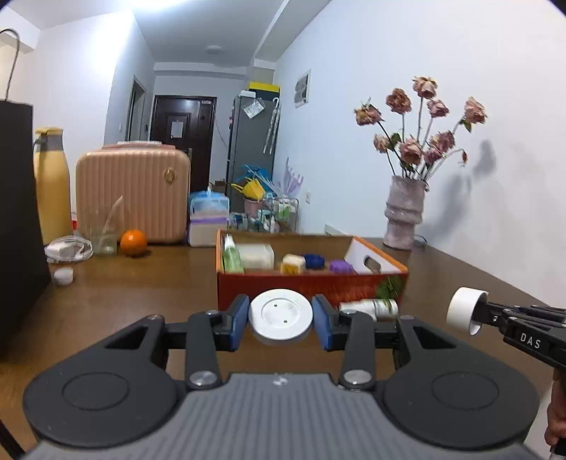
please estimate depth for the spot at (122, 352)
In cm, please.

6.3cm

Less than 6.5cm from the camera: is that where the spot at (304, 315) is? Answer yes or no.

No

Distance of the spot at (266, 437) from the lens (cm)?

4.0cm

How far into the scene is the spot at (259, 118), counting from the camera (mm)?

3050mm

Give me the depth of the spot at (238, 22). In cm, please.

240.6cm

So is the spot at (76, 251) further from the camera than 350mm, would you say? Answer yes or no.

Yes

